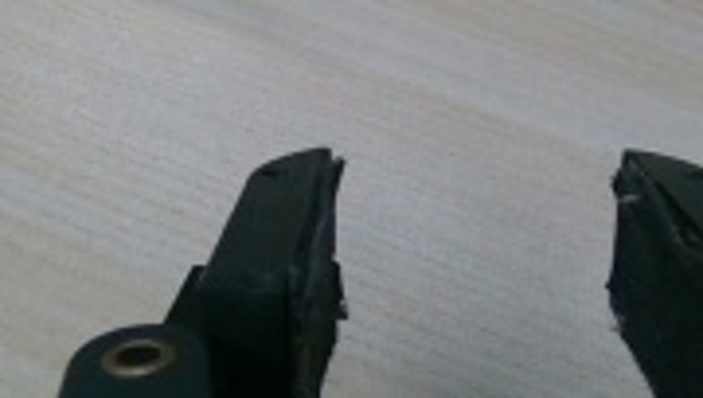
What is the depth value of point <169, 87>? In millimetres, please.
169 millimetres
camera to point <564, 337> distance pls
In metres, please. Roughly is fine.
0.14 metres
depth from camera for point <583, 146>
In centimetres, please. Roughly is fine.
16 centimetres
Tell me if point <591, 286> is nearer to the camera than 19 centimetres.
Yes
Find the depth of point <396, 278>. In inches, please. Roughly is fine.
6 inches
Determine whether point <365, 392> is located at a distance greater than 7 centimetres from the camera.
Yes
